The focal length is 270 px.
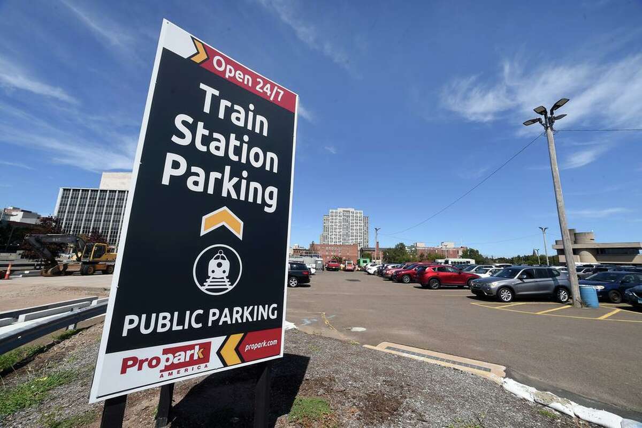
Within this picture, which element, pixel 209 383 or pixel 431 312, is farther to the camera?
pixel 431 312

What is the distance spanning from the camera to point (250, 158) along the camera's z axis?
2316mm

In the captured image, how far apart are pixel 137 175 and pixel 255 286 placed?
1.15 meters

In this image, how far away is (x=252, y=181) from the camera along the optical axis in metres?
2.30

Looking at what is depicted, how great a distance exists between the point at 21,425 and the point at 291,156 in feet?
12.6

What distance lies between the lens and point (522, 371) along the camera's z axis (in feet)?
14.2

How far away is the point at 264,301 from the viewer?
2229mm

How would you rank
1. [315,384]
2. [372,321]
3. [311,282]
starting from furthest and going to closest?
[311,282] > [372,321] > [315,384]

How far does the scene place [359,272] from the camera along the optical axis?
41.8 metres

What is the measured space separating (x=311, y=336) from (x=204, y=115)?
503 cm

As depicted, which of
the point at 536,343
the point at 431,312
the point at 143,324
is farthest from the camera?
the point at 431,312

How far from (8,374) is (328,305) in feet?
27.2

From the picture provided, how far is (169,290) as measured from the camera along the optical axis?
5.73ft

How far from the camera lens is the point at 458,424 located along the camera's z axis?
9.00 feet

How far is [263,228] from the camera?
2307mm

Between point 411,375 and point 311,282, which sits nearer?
point 411,375

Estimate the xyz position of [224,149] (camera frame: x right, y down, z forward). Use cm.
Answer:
(-76, -51, 214)

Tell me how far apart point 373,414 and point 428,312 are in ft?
24.4

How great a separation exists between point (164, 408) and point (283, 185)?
8.13ft

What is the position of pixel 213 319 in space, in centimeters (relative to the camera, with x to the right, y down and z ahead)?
(-76, 74, 191)

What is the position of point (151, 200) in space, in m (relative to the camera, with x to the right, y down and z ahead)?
(-1.09, -0.09, 1.73)

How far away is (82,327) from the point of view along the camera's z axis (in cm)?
663

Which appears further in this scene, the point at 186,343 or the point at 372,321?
the point at 372,321
